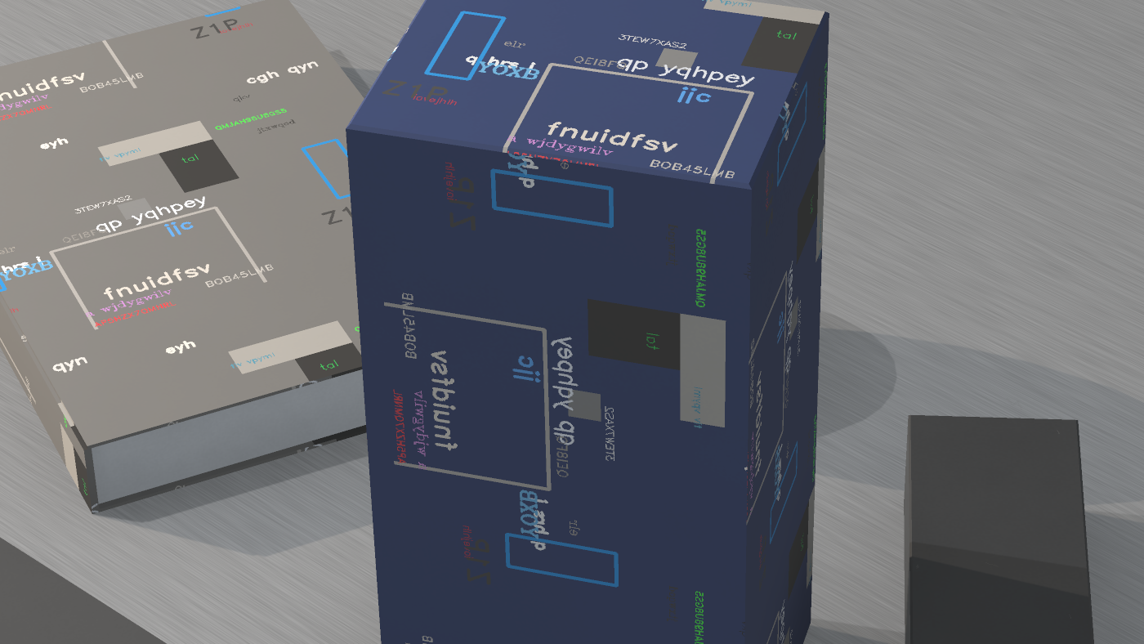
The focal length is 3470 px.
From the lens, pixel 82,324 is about 922 mm away.
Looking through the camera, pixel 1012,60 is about 1058 mm away.
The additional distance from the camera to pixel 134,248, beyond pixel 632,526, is 191 mm.
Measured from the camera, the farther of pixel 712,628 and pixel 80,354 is pixel 80,354.
